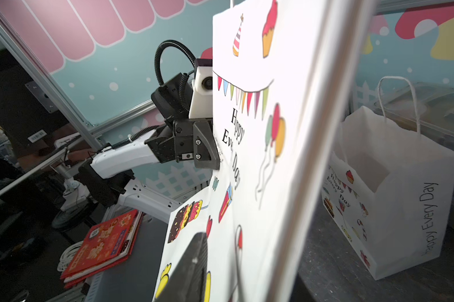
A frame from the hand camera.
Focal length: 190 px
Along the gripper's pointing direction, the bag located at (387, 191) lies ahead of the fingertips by 7.3 inches.
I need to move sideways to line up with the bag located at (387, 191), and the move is 9.7 inches to the right.
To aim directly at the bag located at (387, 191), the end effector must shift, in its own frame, down.
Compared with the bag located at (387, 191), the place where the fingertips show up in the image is lower.
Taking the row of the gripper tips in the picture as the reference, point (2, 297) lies below it.
